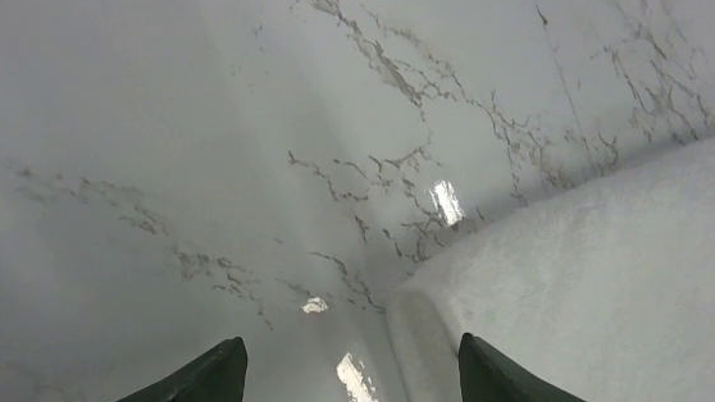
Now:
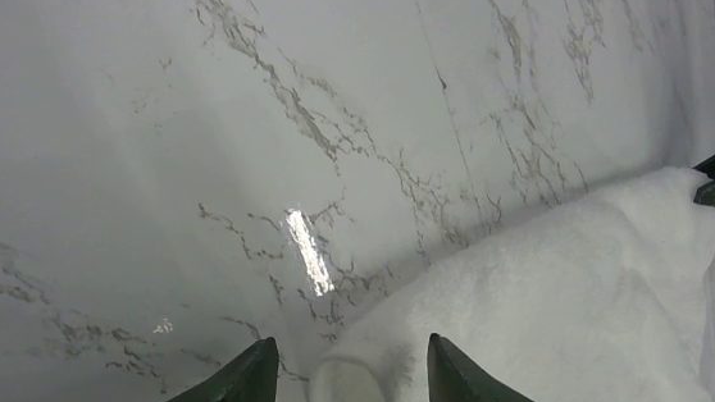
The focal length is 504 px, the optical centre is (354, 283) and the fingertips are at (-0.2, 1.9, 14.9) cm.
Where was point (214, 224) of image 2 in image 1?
[303, 170]
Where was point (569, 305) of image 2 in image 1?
[701, 252]
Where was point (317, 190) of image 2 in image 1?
[401, 136]
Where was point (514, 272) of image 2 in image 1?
[619, 212]
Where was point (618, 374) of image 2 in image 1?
out of view
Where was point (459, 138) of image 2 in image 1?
[563, 76]
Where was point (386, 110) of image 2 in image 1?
[476, 53]
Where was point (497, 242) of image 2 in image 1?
[602, 183]
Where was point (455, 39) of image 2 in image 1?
out of view
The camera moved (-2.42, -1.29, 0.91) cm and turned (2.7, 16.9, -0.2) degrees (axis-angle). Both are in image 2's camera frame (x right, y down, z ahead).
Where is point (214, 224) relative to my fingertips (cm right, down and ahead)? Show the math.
Same point in image 1: (303, 170)
Lens distortion: small
Corrected for the turn = (303, 170) rotated by (-2.7, -16.9, 0.2) degrees = (145, 187)
Parallax in x = 145 − 214 = -69 px
Pixels from centre = 145 − 354 = -209 px
Depth = (focal length × move right − pixels from centre × move ahead) / parallax = (504 × (-2.42) − (-209) × 0.91) / (-69) = (-1219.68 − (-190.19)) / (-69) = -1029.49 / (-69) = 14.9 cm
Right of the camera = (x − centre x) × depth / focal length = (214 − 354) × 14.9 / 504 = -4.1 cm
Down from the camera = (y − centre y) × depth / focal length = (224 − 283) × 14.9 / 504 = -1.7 cm
Offset = (right, down, depth) − fingertips = (-4.1, -1.7, 14.9) − (-0.2, 1.9, 14.9) = (-3.9, -3.6, 0.0) cm
Would the fingertips close on that exact spot? no
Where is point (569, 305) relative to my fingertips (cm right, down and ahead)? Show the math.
Same point in image 1: (701, 252)
Lens distortion: small
Corrected for the turn = (701, 252) rotated by (-2.7, -16.9, 0.2) degrees = (514, 279)
Parallax in x = 514 − 569 = -55 px
Pixels from centre = 514 − 354 = 160 px
Depth = (focal length × move right − pixels from centre × move ahead) / parallax = (504 × (-2.42) − 160 × 0.91) / (-55) = (-1219.68 − 145.6) / (-55) = -1365.28 / (-55) = 24.8 cm
Right of the camera = (x − centre x) × depth / focal length = (569 − 354) × 24.8 / 504 = 10.6 cm
Down from the camera = (y − centre y) × depth / focal length = (305 − 283) × 24.8 / 504 = 1.1 cm
Offset = (right, down, depth) − fingertips = (10.6, 1.1, 24.8) − (-0.2, 1.9, 14.9) = (10.8, -0.8, 9.9) cm
Would the fingertips close on that exact spot? no
